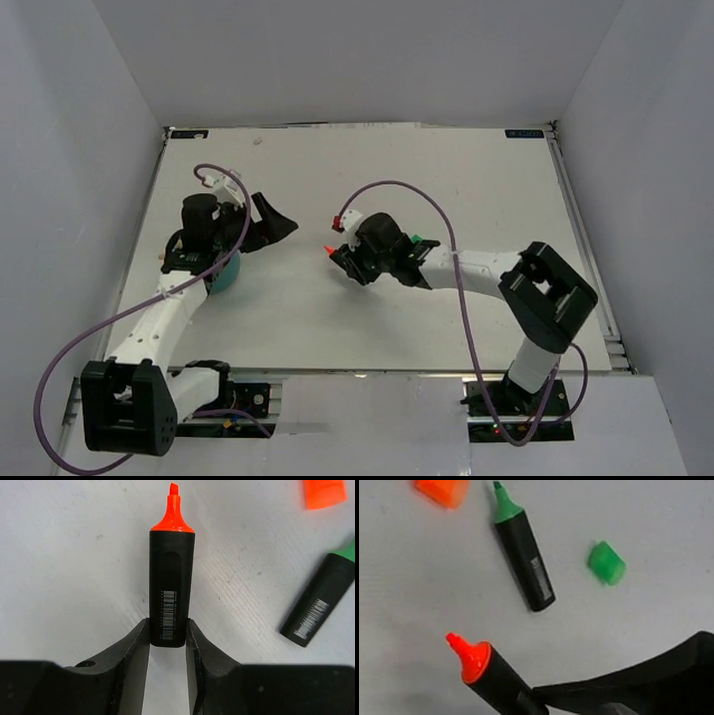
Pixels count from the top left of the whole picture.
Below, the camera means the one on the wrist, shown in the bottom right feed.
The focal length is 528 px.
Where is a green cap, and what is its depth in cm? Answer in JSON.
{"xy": [606, 563], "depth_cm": 44.7}
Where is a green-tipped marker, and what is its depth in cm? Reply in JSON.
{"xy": [524, 559], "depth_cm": 38.1}
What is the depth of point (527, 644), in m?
0.397
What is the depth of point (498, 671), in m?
0.284
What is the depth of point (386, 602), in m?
0.319
